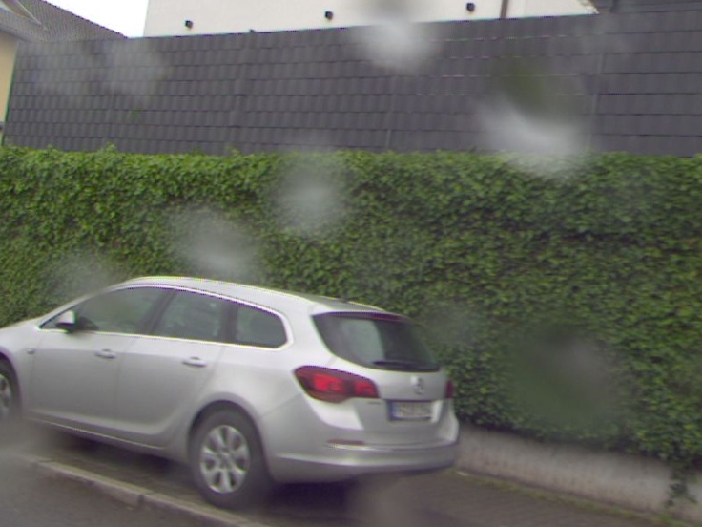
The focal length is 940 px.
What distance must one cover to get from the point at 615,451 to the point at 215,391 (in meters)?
3.94

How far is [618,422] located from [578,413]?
39cm

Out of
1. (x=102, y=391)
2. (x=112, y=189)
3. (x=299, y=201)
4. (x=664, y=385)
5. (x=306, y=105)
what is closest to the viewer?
(x=102, y=391)

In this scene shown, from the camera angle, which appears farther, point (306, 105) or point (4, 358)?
point (306, 105)

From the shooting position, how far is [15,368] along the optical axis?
7965mm

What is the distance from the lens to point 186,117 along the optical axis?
13.2 m

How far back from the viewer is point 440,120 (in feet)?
34.3

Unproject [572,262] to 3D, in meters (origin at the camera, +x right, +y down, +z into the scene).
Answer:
(2.07, -0.01, 8.59)

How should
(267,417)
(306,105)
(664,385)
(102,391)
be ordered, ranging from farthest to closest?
(306,105) > (664,385) > (102,391) > (267,417)

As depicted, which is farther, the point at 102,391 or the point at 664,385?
the point at 664,385

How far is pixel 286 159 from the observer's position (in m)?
11.0

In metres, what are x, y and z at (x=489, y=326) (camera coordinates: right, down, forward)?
(1.35, 0.58, 9.04)

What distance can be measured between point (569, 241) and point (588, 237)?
203 millimetres

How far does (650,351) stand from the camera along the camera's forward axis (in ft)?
26.2

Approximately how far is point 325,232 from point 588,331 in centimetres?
330

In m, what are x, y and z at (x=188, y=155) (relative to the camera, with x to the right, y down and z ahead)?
(-1.99, -1.29, 12.25)

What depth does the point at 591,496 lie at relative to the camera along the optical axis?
27.9 ft

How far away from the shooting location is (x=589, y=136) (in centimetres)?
937

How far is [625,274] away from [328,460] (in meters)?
3.62

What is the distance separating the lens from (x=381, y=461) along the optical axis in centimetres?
626

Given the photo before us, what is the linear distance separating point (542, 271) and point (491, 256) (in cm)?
56

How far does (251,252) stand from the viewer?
36.4ft

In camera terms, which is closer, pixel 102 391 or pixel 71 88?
pixel 102 391
